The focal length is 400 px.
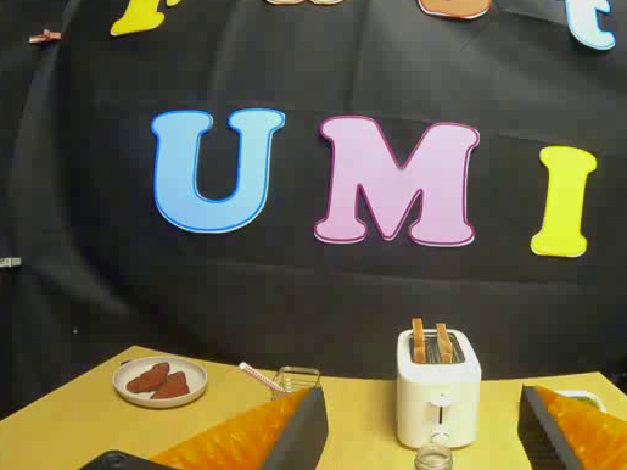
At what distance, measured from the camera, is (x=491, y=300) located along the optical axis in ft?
2.642

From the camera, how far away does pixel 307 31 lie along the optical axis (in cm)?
84.7

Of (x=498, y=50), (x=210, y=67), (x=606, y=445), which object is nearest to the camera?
(x=606, y=445)

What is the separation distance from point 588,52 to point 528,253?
2.064ft

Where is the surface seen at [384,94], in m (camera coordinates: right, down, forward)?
(0.140, -0.356, 0.822)

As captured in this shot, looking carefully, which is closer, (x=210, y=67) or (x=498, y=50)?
(x=498, y=50)

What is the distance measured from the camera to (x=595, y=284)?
77.1 centimetres

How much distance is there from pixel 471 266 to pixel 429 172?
25.1cm

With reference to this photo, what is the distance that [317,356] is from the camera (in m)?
0.879

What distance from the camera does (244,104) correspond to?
34.67 inches

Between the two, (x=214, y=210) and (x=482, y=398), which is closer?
(x=482, y=398)

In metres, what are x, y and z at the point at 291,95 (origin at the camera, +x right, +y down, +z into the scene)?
(-0.066, -0.356, 0.859)

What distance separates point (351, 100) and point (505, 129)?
0.355 m

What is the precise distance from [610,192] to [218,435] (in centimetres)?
99.0

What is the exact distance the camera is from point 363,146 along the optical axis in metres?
0.830

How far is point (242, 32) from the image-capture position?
87.6 cm

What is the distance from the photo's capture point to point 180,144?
91.4 centimetres

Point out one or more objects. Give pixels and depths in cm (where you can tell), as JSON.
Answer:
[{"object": "white toaster", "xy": [437, 395], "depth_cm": 48.8}, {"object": "plate", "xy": [158, 382], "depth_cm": 72.5}, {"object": "clear glass cup", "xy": [297, 379]}]
